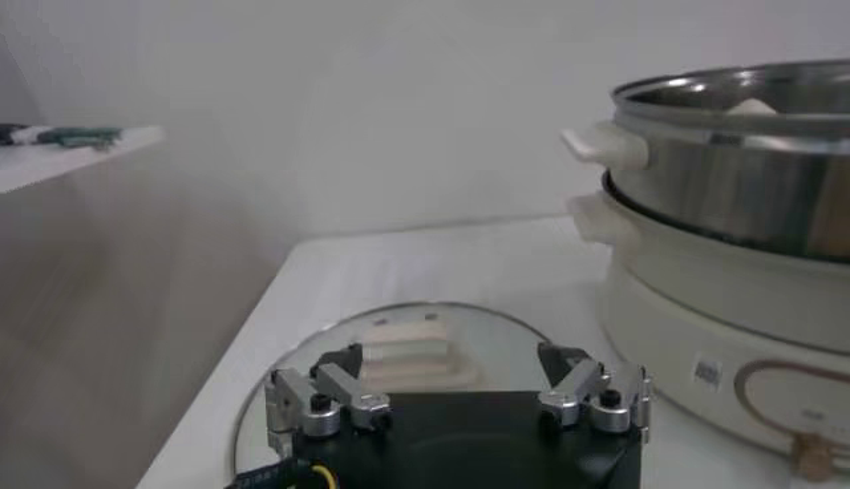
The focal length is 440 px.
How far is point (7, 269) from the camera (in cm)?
72.8
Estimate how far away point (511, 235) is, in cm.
64.5
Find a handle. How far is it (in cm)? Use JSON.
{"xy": [603, 145], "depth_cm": 29.8}
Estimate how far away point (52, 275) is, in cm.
73.4
